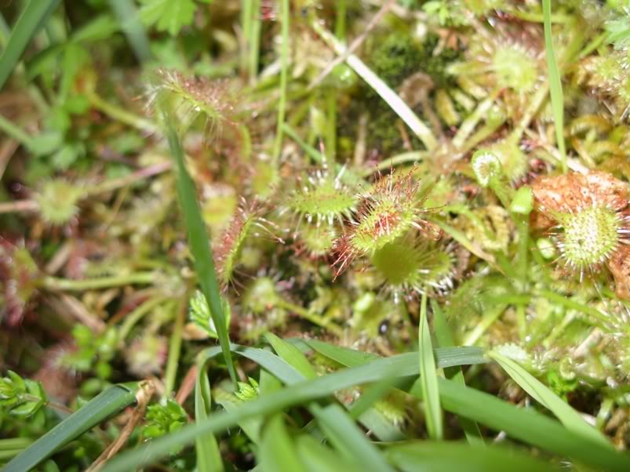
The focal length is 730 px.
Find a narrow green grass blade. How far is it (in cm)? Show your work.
Location: (200, 248)
Edges: (167, 116), (235, 384)
Apparent size = √((235 − 167)² + (384 − 116)²) = 276 px
Real size ≈ 3.6 cm
Distance = focal length × real size / apparent size = 730 × 3.6 / 276 = 9.5 cm
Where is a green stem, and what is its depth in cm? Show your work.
Location: (98, 281)
Edges: (41, 286), (158, 275)
Apparent size = √((158 − 41)² + (286 − 275)²) = 118 px
Real size ≈ 2.3 cm
Distance = focal length × real size / apparent size = 730 × 2.3 / 118 = 14.2 cm
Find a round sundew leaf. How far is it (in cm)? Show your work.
Location: (589, 236)
Edges: (566, 261), (613, 212)
Apparent size = √((613 − 566)² + (261 − 212)²) = 68 px
Real size ≈ 1.0 cm
Distance = focal length × real size / apparent size = 730 × 1.0 / 68 = 10.7 cm
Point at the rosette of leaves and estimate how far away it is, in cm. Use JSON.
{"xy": [205, 314], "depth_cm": 11.9}
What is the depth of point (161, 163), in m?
0.15
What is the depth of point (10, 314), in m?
0.15
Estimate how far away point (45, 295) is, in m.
0.15
